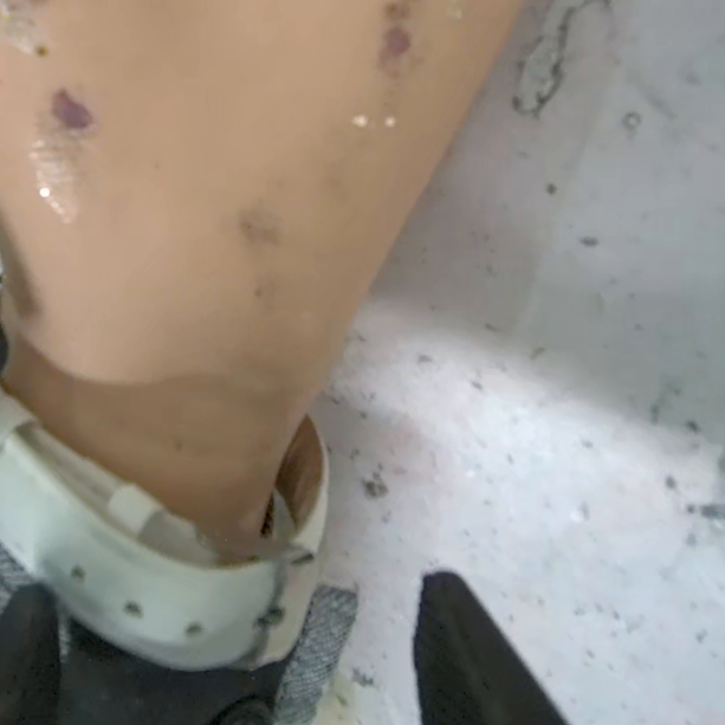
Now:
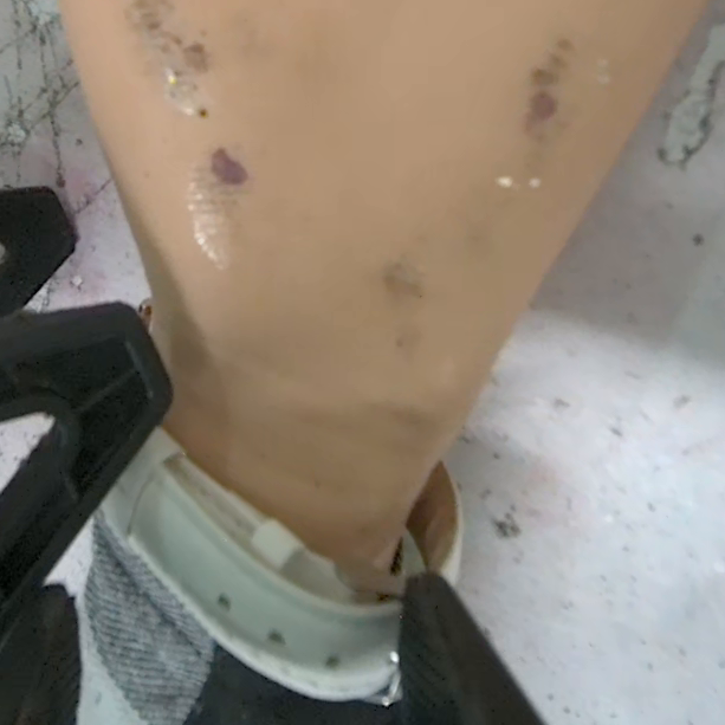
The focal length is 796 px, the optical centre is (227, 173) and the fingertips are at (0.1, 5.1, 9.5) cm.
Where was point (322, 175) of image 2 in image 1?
[172, 117]
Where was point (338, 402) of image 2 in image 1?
[196, 358]
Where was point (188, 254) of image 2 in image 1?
[31, 206]
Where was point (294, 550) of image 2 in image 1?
[152, 514]
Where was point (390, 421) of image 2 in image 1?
[251, 376]
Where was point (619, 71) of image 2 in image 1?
[470, 6]
